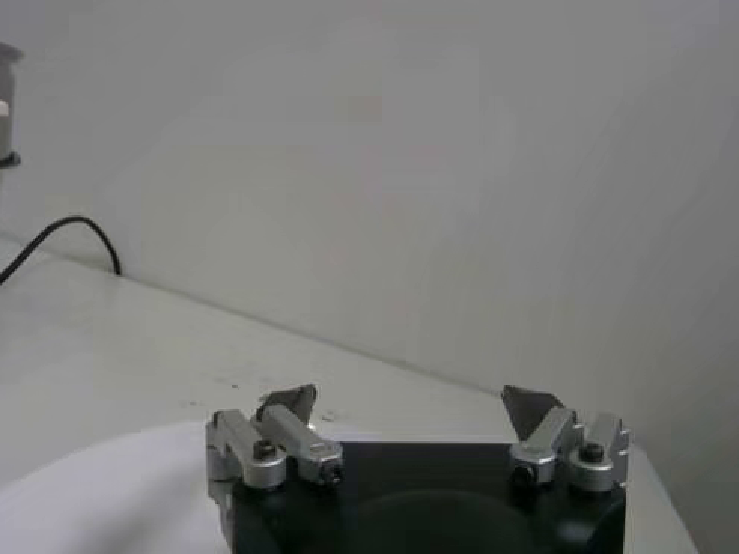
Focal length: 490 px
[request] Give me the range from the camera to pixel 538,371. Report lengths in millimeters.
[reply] 500
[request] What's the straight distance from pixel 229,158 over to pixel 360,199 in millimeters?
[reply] 155
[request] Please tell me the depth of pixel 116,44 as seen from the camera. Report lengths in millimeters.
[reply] 563
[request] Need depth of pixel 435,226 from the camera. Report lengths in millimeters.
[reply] 497
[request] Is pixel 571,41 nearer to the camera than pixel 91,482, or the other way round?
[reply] pixel 91,482
